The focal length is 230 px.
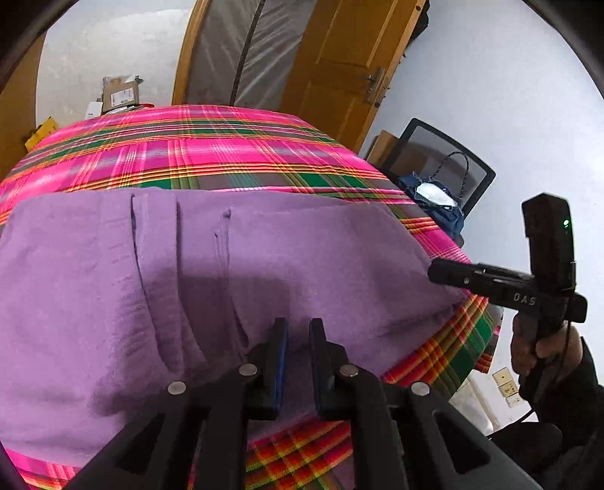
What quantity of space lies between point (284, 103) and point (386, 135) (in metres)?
0.914

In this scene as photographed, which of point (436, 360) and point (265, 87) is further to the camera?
point (265, 87)

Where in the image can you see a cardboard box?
[121, 94]

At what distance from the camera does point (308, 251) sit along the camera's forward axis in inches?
6.50

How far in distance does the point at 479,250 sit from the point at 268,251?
99.6 centimetres

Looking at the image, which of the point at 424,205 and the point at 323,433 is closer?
the point at 323,433

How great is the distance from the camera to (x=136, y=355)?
76 mm

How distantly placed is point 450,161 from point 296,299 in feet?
3.059

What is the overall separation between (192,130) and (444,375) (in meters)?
0.487

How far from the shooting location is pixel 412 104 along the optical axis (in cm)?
85.5

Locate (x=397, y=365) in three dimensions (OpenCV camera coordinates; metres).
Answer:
(0.069, 0.072, 0.142)

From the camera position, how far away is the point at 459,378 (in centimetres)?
14.7

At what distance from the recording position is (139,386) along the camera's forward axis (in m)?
0.069

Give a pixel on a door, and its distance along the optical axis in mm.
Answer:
[340,75], 883 mm

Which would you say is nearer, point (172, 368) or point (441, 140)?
point (172, 368)

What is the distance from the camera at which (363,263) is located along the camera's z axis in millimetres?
175

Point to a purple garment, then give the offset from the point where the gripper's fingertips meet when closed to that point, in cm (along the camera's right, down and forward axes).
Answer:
(234,271), offset (-3.9, -3.0, 0.6)

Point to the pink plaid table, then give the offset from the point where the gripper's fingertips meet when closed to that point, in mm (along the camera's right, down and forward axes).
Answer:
(227, 151), offset (-105, -199, 165)

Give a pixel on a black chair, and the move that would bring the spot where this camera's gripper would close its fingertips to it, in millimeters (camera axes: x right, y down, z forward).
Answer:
(446, 170), offset (581, -410, 598)

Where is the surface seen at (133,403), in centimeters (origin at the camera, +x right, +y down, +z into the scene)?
(-6.9, 5.8, 6.5)

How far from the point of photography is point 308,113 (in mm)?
1198

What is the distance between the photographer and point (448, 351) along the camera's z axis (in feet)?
0.537
